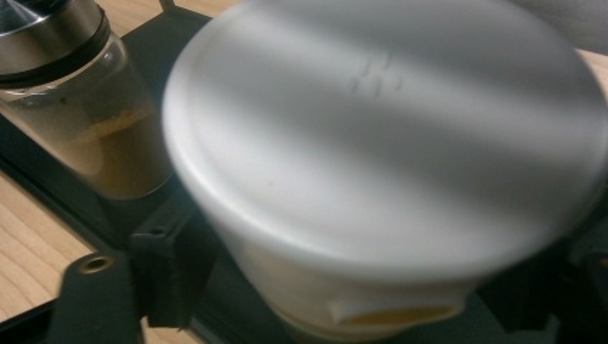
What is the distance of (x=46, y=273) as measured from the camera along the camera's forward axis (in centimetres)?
15.4

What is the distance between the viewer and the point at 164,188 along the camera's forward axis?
17.4 cm

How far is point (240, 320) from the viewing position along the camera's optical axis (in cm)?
13.5

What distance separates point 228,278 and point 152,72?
0.173 meters

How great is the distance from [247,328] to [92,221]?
0.343ft

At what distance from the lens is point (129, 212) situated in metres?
0.168

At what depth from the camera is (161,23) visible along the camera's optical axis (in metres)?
0.270

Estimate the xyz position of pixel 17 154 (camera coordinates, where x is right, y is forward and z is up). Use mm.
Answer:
(-179, 195, 11)

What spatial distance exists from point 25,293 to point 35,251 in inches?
0.85

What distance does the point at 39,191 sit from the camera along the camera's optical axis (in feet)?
0.584

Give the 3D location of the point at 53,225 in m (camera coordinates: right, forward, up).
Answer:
(-0.135, 0.167, -0.029)

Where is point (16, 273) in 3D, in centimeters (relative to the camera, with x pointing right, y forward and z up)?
(-14.3, 15.4, -5.0)

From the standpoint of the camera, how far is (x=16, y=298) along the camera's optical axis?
0.147m

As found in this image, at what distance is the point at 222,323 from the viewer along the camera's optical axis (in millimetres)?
137

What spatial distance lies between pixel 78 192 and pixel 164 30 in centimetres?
15.9

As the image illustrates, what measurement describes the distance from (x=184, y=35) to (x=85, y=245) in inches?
7.15

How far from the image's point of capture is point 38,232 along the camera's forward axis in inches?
6.53
